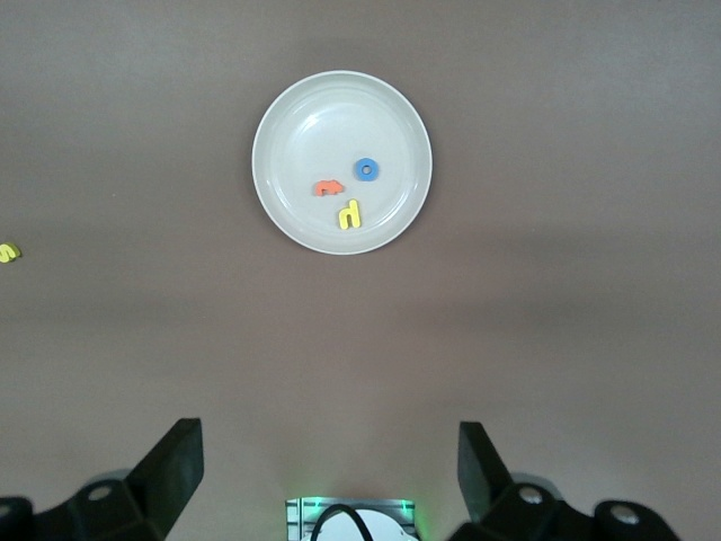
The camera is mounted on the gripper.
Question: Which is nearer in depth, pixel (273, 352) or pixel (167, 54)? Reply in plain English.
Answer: pixel (167, 54)

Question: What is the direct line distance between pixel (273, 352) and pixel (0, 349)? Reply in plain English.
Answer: It's about 36.0 cm.

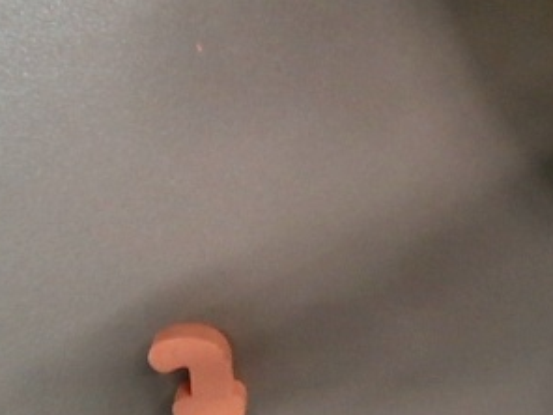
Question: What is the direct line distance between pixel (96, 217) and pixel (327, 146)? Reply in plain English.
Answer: It's about 5.4 cm.

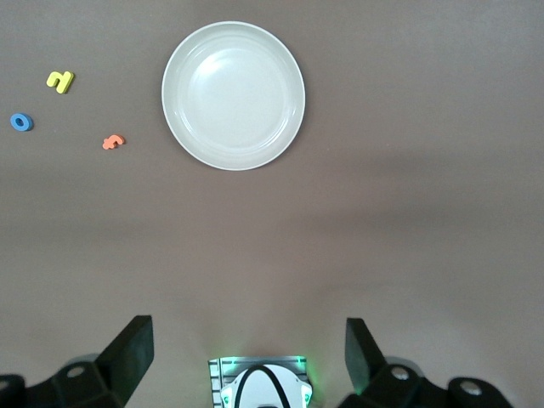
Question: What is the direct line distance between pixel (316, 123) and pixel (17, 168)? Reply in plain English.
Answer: It's about 46.5 cm.

